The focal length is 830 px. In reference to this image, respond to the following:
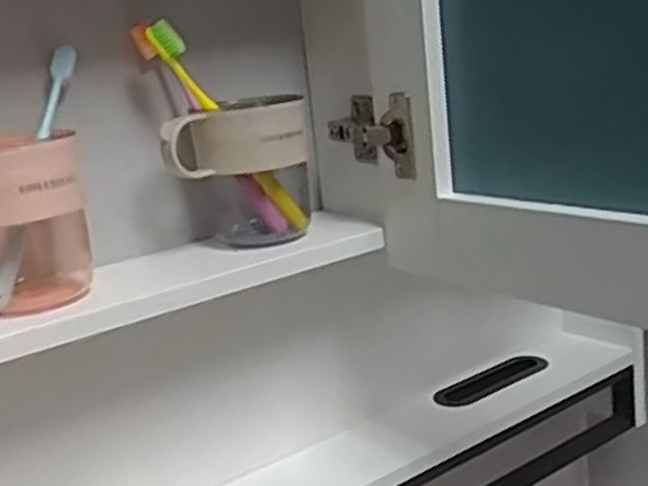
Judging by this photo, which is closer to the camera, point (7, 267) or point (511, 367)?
point (7, 267)

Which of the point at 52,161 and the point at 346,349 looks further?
the point at 346,349

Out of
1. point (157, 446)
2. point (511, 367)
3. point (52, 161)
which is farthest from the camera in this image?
point (511, 367)

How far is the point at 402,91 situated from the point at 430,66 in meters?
0.027

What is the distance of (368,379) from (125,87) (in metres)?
0.309

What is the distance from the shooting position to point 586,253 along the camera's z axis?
480 millimetres

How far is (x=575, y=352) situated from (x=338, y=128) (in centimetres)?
34.4

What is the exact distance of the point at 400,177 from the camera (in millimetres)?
583

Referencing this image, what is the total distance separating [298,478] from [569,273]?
318 millimetres

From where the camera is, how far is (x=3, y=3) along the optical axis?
53.5 centimetres

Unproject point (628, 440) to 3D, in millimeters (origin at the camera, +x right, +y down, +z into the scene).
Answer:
(304, 197, 850)

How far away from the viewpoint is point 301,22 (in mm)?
663

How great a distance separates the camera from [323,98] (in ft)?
2.163

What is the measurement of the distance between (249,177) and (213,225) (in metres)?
0.051

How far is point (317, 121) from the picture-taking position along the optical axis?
672 millimetres

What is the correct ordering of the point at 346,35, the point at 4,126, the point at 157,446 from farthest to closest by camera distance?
the point at 157,446 → the point at 346,35 → the point at 4,126

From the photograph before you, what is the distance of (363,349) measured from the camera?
0.698 m

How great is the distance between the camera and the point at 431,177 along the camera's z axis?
56.0 cm

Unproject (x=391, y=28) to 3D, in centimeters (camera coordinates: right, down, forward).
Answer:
(4.6, -14.5, 55.9)

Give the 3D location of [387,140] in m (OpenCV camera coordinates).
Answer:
(0.046, -0.073, 0.594)

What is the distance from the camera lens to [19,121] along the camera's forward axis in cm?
54.6

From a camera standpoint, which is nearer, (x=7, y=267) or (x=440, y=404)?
(x=7, y=267)

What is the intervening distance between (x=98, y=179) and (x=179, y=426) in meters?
0.230
